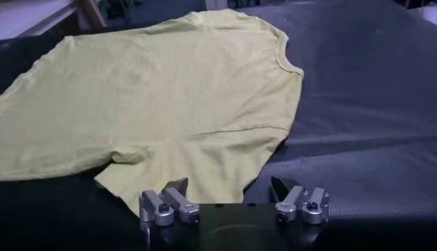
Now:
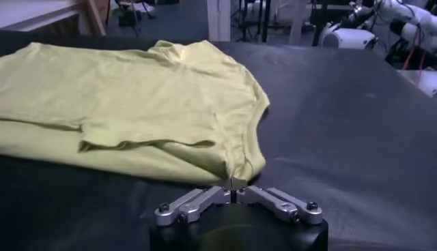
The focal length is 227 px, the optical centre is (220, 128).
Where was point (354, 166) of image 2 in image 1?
[373, 90]
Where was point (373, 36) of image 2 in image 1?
out of view
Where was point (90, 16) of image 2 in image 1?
[88, 10]
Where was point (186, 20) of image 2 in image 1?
out of view
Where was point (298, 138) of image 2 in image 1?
[321, 77]
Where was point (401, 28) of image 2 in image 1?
out of view
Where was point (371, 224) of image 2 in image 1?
[393, 126]
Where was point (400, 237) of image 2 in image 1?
[417, 130]
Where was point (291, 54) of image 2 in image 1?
[297, 10]
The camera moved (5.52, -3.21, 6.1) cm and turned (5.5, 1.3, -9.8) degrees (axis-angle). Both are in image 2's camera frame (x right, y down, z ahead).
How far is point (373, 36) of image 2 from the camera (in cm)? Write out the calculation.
Same point in image 1: out of view, so can't triangulate
Estimated depth ≈ 226.9 cm
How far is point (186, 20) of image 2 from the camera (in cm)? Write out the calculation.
Same point in image 1: out of view, so can't triangulate
Estimated depth ≈ 359.0 cm
